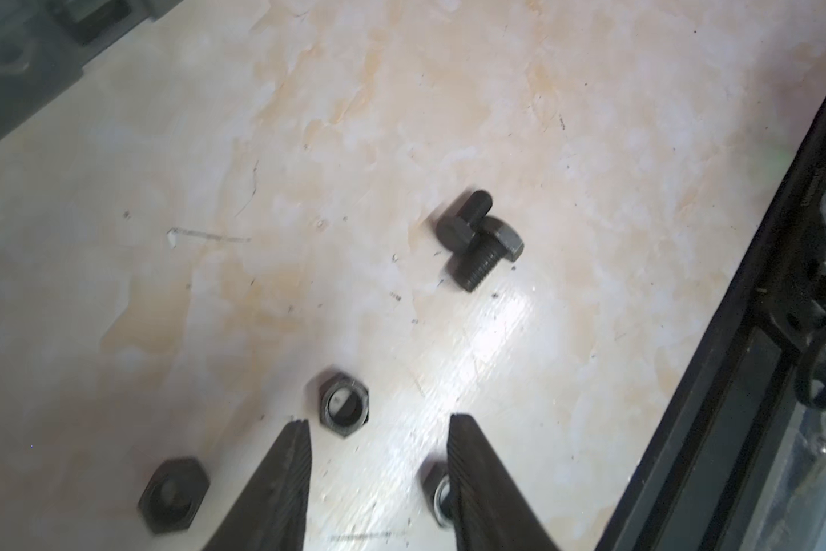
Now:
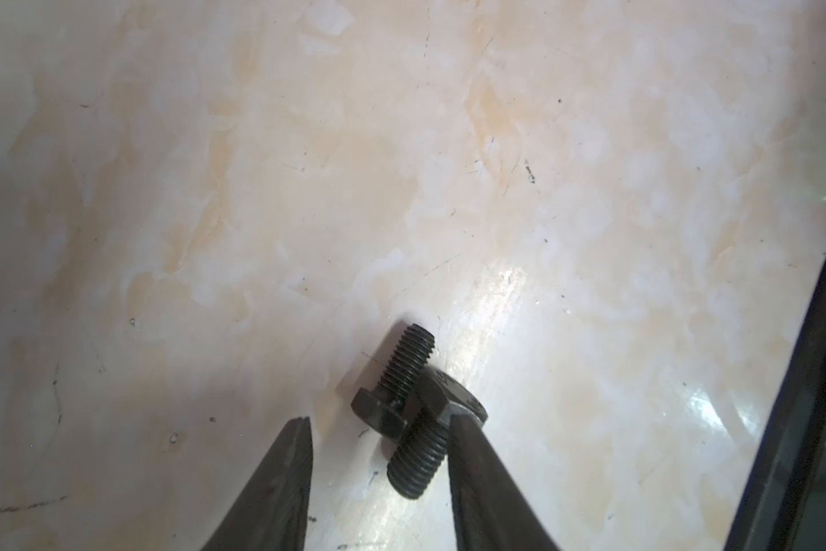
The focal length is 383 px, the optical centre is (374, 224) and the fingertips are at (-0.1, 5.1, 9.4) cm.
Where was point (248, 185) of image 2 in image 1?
[385, 84]
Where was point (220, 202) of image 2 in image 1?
[368, 90]
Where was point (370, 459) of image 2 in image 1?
[439, 270]
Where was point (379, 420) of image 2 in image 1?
[450, 241]
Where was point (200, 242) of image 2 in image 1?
[352, 110]
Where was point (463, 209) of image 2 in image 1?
[517, 134]
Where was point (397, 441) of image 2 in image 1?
[461, 256]
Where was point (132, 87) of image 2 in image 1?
[325, 11]
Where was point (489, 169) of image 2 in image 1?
[536, 113]
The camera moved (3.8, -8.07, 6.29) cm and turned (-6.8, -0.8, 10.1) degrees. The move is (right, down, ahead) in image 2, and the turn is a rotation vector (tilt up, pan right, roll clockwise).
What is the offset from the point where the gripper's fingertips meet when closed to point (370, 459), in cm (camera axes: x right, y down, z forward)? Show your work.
Match in image 1: (439, 270)
Lens distortion: small
Corrected for the turn = (439, 270) rotated by (6.8, 0.8, -10.1) degrees = (447, 212)
Parallax in y = 212 − 459 = -247 px
Pixels from centre = 212 − 224 = -12 px
Depth = (focal length × move down − pixels from centre × move ahead) ÷ parallax = (383 × (-8.07) − (-12) × 6.29) ÷ (-247) = (-3090.81 − (-75.48)) ÷ (-247) = -3015.33 ÷ (-247) = 12.2 cm
Right of the camera ≈ -0.1 cm
Down from the camera ≈ 7.0 cm
Offset = (right, down, depth) − fingertips = (-0.1, 7.0, 12.2) − (-0.1, 5.1, 9.4) = (0.0, 1.9, 2.8) cm
Would closing now pinch that exact spot? no
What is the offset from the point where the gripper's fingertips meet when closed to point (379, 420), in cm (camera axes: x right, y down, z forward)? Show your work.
Match in image 1: (450, 241)
Lens distortion: small
Corrected for the turn = (450, 241) rotated by (6.8, 0.8, -10.1) degrees = (454, 182)
Parallax in y = 182 − 420 = -238 px
Pixels from centre = 182 − 224 = -42 px
Depth = (focal length × move down − pixels from centre × move ahead) ÷ parallax = (383 × (-8.07) − (-42) × 6.29) ÷ (-238) = (-3090.81 − (-264.18)) ÷ (-238) = -2826.63 ÷ (-238) = 11.9 cm
Right of the camera ≈ 0.1 cm
Down from the camera ≈ 5.7 cm
Offset = (right, down, depth) − fingertips = (0.1, 5.7, 11.9) − (-0.1, 5.1, 9.4) = (0.2, 0.6, 2.5) cm
Would closing now pinch that exact spot? no
